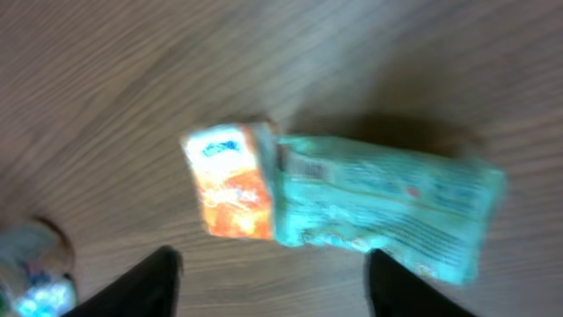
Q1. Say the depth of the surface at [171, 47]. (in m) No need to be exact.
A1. 0.19 meters

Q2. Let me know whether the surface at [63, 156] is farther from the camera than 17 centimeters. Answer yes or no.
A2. Yes

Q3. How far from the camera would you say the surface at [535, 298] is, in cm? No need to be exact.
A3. 18 centimeters

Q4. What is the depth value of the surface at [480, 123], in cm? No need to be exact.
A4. 16 centimeters

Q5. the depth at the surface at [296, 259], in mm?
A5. 222 millimeters

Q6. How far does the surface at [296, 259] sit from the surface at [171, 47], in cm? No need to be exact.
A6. 18 centimeters

